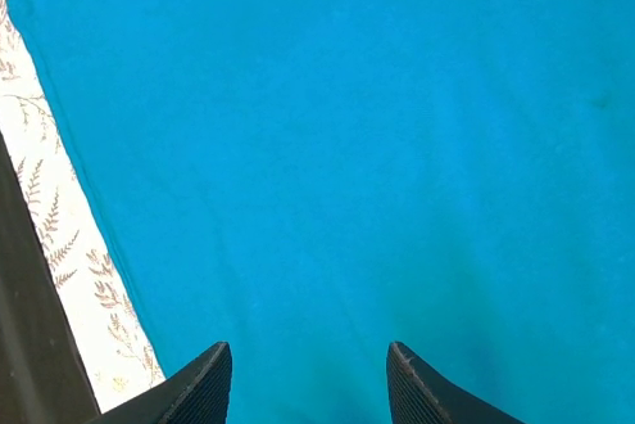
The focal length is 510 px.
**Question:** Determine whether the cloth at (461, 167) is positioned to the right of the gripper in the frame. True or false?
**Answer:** True.

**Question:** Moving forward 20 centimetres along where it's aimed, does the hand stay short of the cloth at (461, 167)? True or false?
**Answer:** False.

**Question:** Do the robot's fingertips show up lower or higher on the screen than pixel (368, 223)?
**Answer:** Lower.

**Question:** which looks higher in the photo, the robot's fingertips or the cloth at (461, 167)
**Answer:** The cloth at (461, 167).

